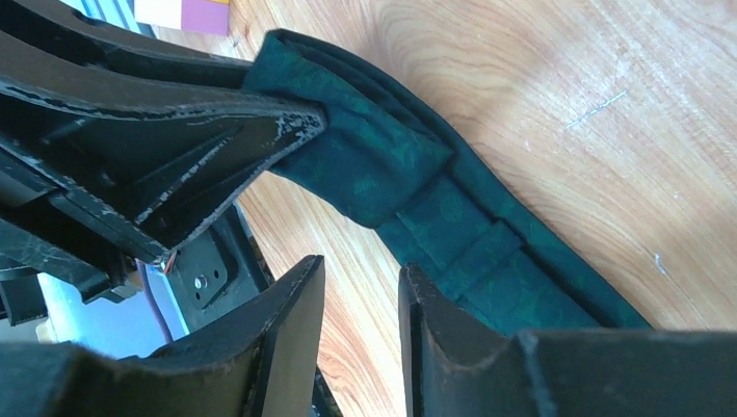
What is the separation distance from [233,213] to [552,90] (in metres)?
0.233

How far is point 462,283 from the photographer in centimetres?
18.3

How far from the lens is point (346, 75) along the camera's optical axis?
17.7 cm

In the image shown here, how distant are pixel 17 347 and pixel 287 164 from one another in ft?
0.516

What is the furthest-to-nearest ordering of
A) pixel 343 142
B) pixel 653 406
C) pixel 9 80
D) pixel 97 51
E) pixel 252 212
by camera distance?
pixel 252 212 → pixel 343 142 → pixel 97 51 → pixel 9 80 → pixel 653 406

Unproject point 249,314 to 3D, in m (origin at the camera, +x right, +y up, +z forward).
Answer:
(-0.025, -0.023, 0.095)

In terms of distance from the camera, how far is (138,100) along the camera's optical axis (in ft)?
0.422

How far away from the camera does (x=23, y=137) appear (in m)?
0.111

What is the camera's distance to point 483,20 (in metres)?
0.174

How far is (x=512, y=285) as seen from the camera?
172 millimetres

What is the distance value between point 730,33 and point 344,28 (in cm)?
15.6

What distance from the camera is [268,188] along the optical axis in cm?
28.5

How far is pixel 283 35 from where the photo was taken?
16.8cm

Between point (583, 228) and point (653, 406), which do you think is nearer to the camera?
point (653, 406)

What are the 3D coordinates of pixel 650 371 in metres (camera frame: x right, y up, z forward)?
(0.020, -0.012, 0.031)

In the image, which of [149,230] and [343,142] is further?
[343,142]

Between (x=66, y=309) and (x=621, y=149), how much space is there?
0.742m
